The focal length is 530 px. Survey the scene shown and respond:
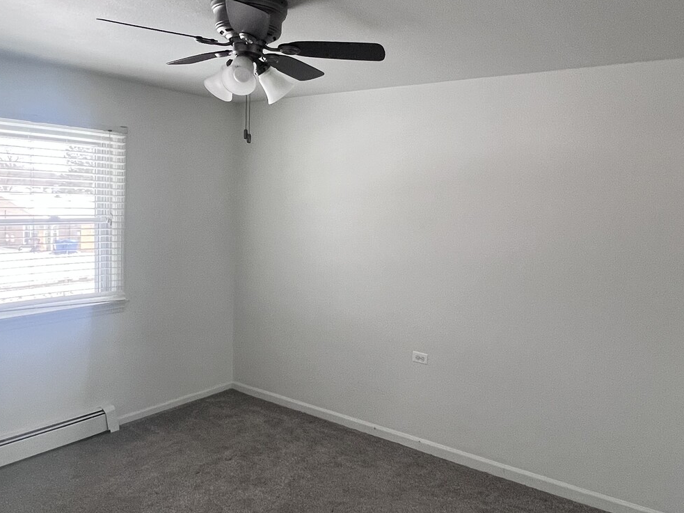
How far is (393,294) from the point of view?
3752mm

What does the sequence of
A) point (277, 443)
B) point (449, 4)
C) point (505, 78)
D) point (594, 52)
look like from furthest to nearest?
point (277, 443) → point (505, 78) → point (594, 52) → point (449, 4)

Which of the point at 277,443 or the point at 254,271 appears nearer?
the point at 277,443

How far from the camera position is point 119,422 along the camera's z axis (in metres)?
4.00

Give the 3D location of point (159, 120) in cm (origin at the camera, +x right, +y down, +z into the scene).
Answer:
(-134, -103, 400)

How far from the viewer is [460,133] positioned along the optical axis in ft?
11.0

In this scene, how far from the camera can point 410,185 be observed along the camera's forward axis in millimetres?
3607

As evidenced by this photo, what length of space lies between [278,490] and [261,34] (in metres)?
2.48

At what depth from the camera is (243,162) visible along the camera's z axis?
456 cm

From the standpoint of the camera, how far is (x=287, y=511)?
294cm

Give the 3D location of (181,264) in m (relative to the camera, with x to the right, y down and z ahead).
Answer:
(-1.25, 0.05, 4.29)

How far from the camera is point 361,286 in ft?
12.9

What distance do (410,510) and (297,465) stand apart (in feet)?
2.75

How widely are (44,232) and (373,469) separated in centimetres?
261

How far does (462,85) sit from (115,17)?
201 cm

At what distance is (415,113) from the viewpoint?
3.54 m

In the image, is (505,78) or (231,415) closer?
(505,78)

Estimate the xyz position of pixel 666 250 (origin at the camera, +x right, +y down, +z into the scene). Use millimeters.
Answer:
(1711, -39, 2681)

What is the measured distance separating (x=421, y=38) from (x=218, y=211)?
254 centimetres

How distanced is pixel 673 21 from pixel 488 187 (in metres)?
1.35

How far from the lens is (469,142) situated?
131 inches

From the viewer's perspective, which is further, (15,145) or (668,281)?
(15,145)

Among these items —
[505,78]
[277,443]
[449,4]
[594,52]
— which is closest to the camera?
[449,4]
